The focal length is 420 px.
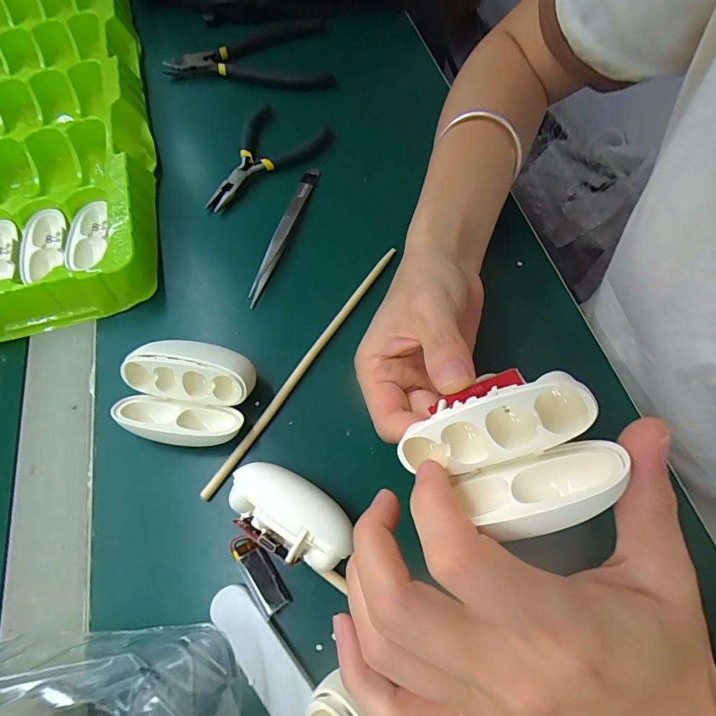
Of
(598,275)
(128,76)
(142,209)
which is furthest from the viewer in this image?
(598,275)

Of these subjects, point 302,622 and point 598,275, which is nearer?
point 302,622

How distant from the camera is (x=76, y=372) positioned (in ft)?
0.825

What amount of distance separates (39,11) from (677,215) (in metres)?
0.579

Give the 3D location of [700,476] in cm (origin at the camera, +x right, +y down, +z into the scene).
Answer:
(21.0, 7.3, 25.6)

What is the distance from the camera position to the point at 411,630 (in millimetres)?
117

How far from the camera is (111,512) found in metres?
0.216

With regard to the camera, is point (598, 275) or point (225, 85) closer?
point (225, 85)

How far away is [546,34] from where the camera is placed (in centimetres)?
24.2

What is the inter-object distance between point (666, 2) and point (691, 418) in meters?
0.208

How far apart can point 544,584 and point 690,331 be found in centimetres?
16.5

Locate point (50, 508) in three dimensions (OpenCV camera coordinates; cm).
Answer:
(-16.0, 7.8, 21.7)

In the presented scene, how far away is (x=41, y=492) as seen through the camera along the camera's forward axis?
0.723 ft

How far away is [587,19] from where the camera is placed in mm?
221

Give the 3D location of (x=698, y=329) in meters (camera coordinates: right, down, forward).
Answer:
(0.167, -0.014, 0.205)

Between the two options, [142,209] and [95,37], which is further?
[95,37]

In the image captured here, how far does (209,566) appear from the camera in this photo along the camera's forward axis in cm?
20.5

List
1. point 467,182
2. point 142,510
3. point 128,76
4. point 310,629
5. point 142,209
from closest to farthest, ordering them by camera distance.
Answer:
1. point 310,629
2. point 142,510
3. point 467,182
4. point 142,209
5. point 128,76

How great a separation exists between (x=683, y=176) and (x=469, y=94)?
6.47 inches

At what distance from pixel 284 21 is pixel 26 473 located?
44.5 cm

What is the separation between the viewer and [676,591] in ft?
0.400

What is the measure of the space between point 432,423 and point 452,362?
2.9 cm

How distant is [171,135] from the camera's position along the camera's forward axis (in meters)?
0.439
